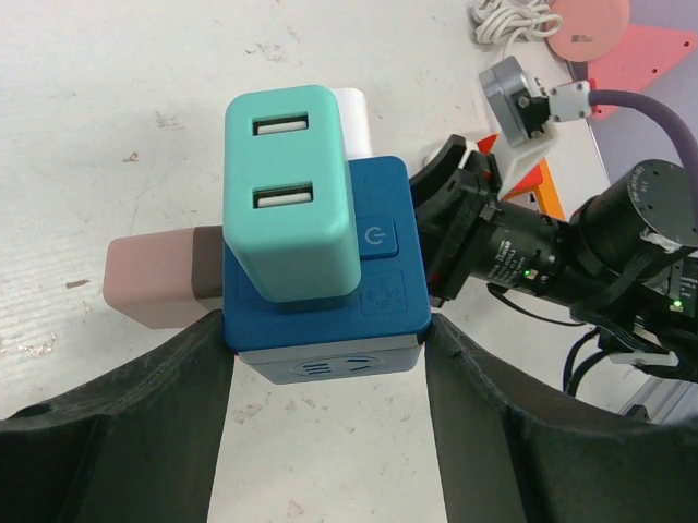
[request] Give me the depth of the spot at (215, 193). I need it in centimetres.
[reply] About 35.0 centimetres
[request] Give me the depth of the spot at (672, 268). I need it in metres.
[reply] About 0.282 metres
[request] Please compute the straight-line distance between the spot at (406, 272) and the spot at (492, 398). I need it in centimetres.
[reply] About 5.8 centimetres
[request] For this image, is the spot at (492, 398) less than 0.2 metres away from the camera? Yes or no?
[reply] Yes
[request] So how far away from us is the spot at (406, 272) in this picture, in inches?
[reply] About 5.3 inches
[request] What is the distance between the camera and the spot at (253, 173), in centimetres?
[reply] About 9.8 centimetres
